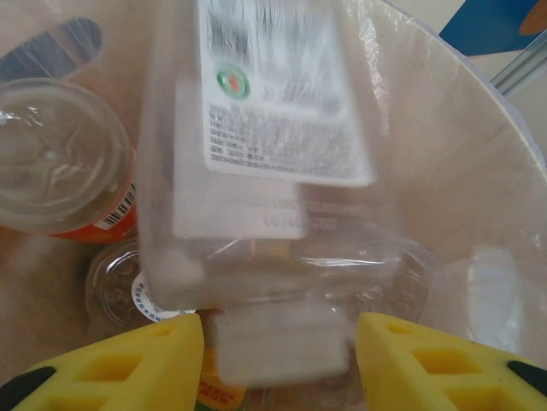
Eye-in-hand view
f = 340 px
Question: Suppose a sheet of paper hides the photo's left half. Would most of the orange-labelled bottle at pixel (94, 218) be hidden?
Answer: Yes

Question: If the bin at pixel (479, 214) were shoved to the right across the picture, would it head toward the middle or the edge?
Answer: The edge

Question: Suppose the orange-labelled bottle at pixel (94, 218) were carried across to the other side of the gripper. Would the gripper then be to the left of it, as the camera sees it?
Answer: Yes

